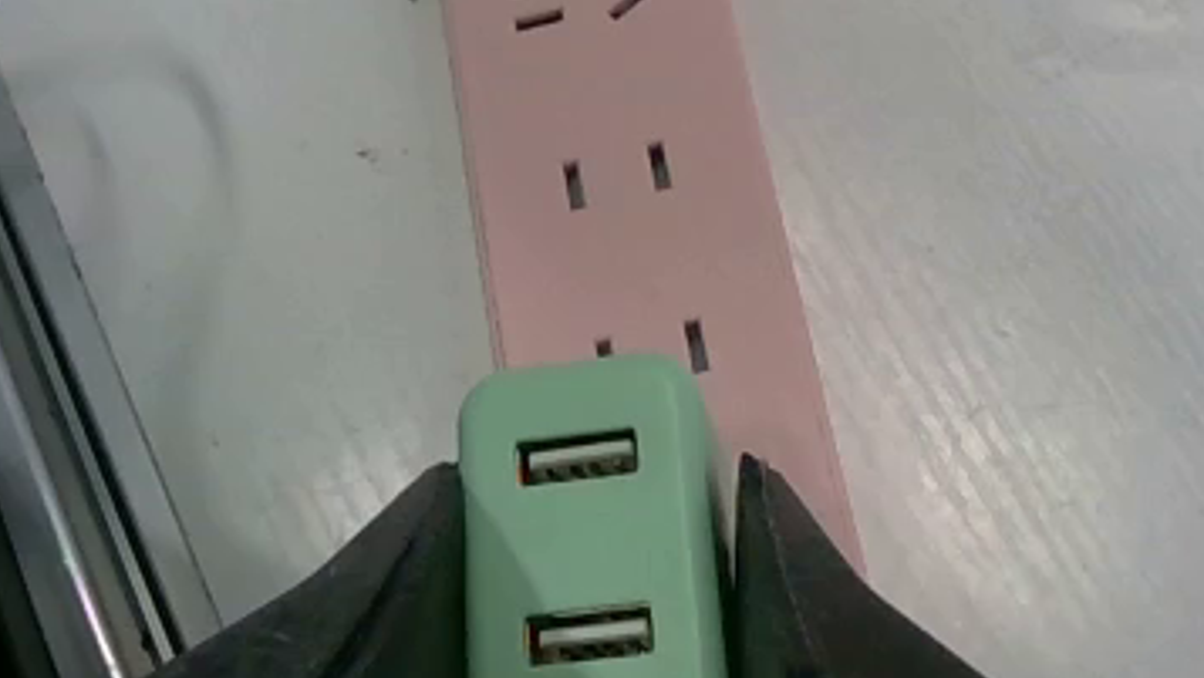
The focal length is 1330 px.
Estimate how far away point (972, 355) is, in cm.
18.8
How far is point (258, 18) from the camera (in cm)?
21.9
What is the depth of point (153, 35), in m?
0.220
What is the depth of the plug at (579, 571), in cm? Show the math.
Real size ~ 2.4 cm
Edges: (465, 579), (717, 562)
Size in the image = sqrt((717 - 465)**2 + (579 - 562)**2) = 253 px
Distance = focal length * real size / size in the image = 1330 * 2.4 / 253 = 12.6 cm
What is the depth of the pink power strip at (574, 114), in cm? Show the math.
Real size ~ 3.8 cm
Edges: (467, 139), (746, 74)
Size in the image = sqrt((746 - 467)**2 + (139 - 74)**2) = 286 px
Distance = focal length * real size / size in the image = 1330 * 3.8 / 286 = 17.7 cm
